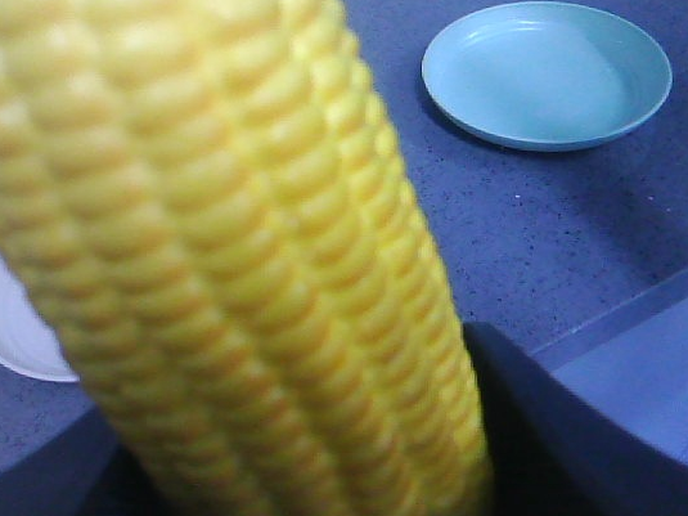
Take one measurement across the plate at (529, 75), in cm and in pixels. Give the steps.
True span ≈ 19.9 cm
Endpoints: (422, 75), (671, 75)
Span in the image = 671 - 422 = 249 px
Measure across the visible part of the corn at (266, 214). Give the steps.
True span ≈ 4.6 cm
Endpoints: (31, 299), (403, 165)
Span in the image = √((403 - 31)² + (299 - 165)²) = 395 px
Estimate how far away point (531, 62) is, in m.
0.577
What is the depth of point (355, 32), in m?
0.657
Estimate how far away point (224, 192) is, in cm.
6.4
